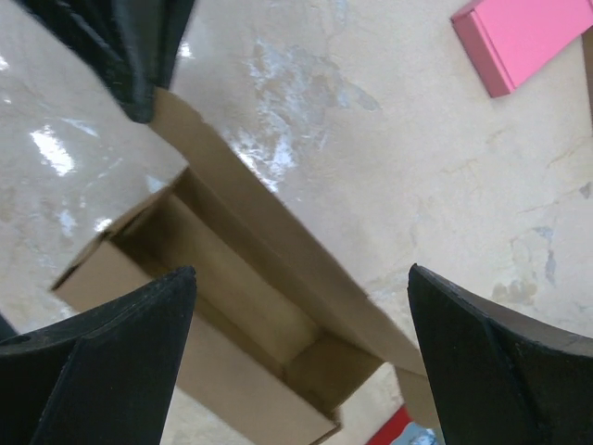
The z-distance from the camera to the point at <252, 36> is 11 in.
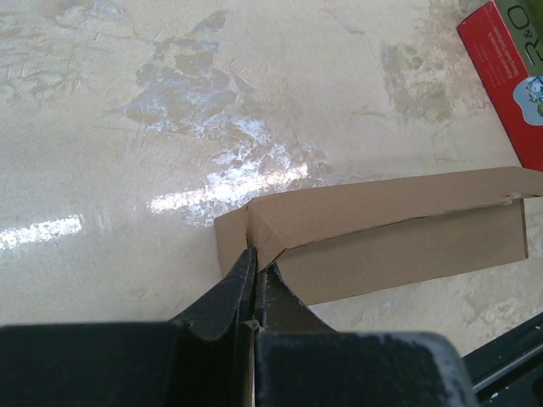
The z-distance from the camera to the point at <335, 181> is 11 in.
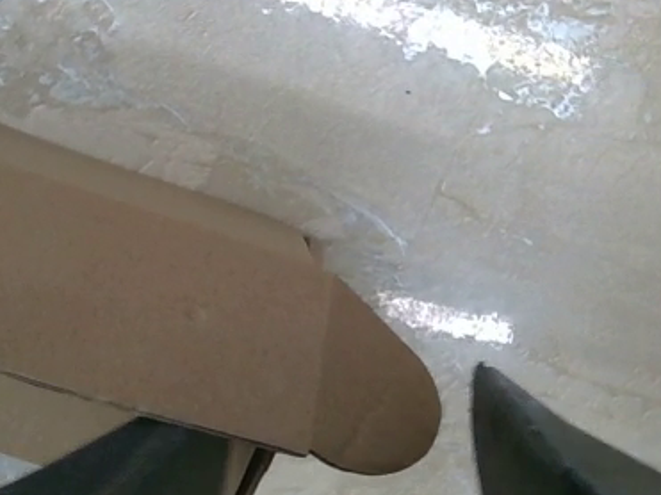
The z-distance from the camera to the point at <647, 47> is 9 in.
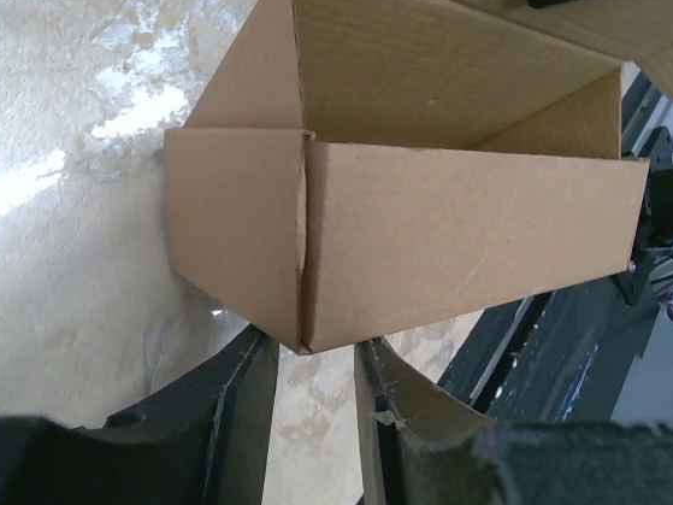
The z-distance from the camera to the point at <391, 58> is 6 in.
